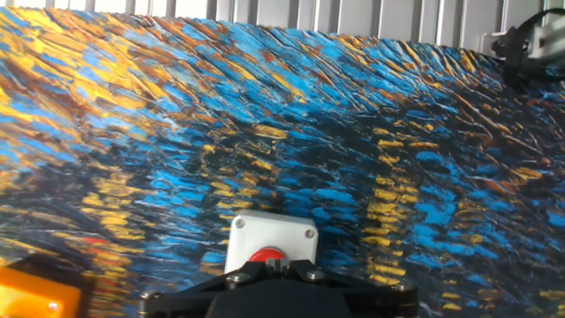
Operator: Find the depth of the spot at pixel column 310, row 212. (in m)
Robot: 0.394 metres
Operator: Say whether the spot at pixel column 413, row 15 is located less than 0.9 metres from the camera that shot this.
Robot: Yep
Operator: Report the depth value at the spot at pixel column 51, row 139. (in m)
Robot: 0.395 metres
